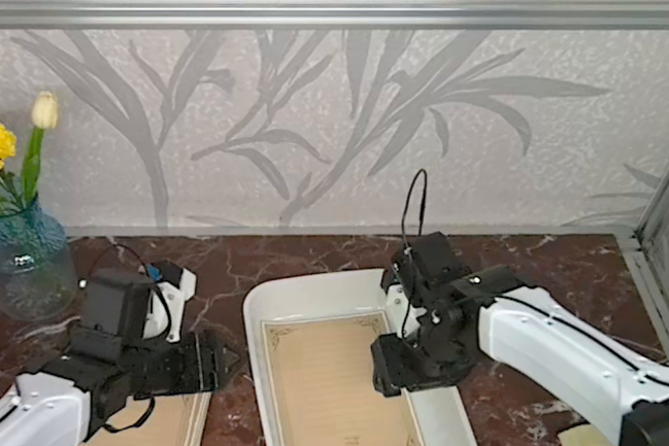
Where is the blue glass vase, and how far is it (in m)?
(24, 256), 1.038 m
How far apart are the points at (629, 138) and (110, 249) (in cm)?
81.4
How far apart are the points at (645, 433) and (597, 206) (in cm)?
82.8
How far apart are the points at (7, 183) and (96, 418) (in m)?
0.436
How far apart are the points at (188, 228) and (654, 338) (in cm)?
72.7
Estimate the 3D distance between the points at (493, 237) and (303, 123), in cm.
37.4
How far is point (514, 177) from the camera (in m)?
1.208
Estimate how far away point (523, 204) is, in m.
1.250
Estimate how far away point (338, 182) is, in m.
1.211
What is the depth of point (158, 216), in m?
1.258
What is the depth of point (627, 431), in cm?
51.7
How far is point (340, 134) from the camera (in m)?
1.138
